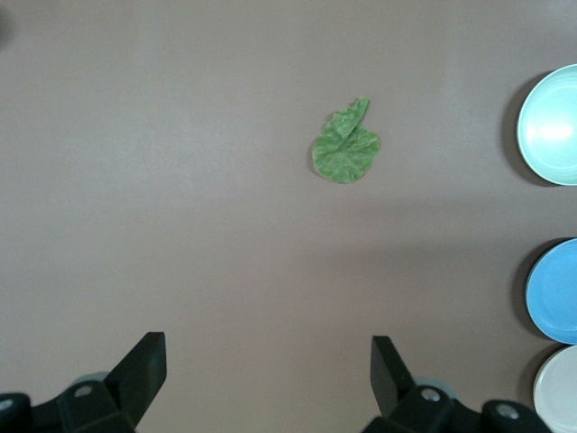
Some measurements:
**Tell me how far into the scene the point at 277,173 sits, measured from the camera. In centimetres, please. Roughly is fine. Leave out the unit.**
61

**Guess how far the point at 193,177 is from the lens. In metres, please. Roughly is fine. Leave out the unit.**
0.61

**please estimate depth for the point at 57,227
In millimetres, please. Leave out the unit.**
625

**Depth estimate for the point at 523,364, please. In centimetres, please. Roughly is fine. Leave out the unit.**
66

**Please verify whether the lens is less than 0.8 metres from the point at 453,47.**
yes

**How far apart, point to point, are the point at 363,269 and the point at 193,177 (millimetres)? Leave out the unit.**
346

